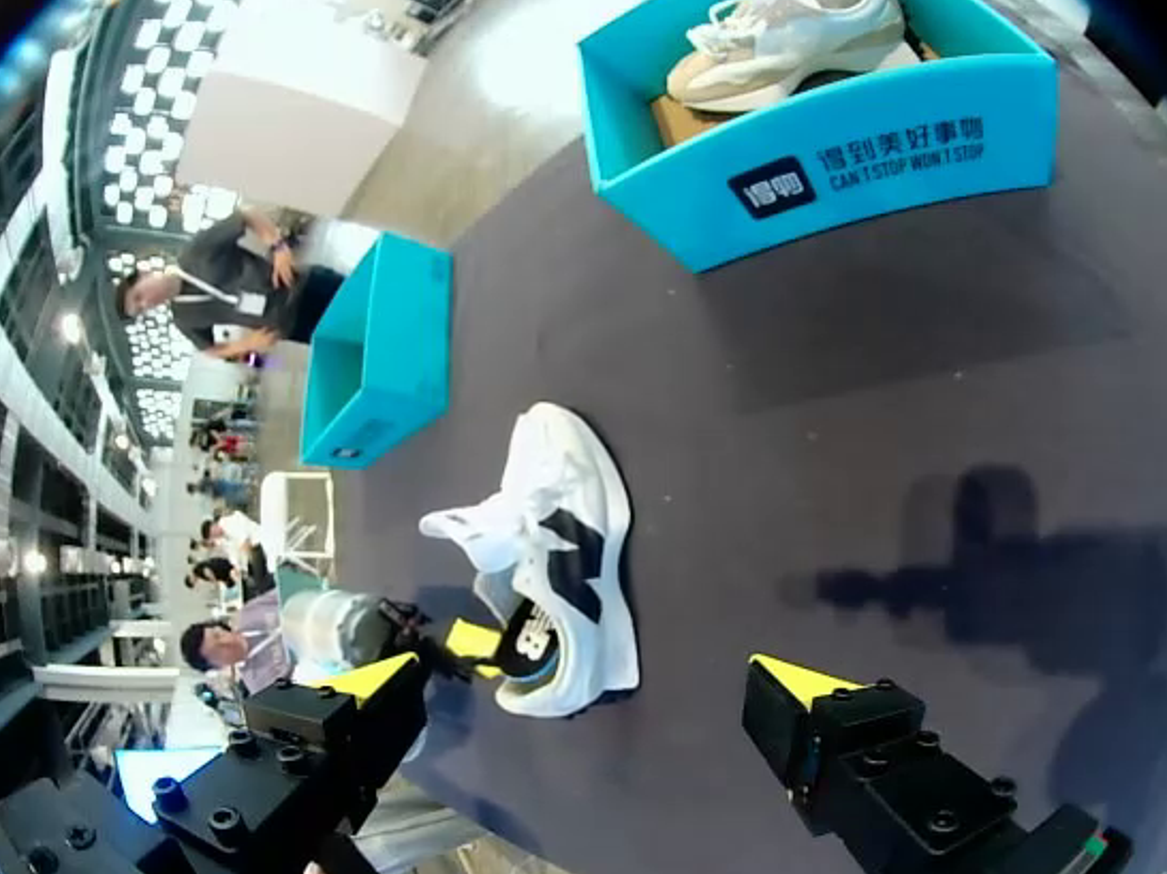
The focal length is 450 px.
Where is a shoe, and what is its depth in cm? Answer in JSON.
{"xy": [543, 541], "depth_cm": 36.2}
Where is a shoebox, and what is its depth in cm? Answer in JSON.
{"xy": [381, 338], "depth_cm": 55.4}
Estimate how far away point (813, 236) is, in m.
0.291
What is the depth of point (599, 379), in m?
0.440
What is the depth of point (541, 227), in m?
0.518
